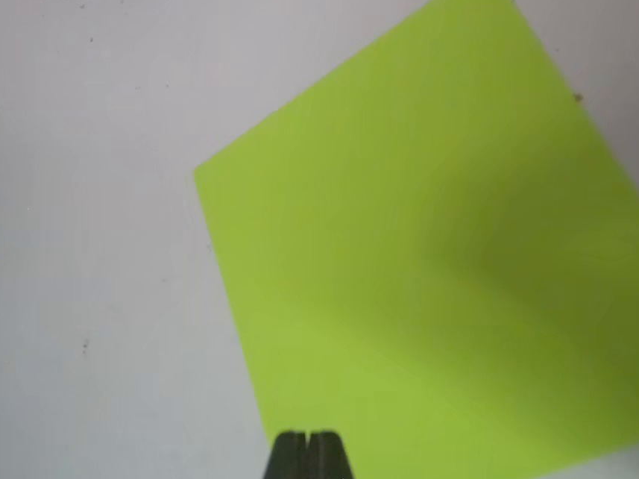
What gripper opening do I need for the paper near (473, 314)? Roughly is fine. I'd say 12 cm.
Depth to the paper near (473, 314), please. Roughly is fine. The camera is 13 cm from the paper near (473, 314).
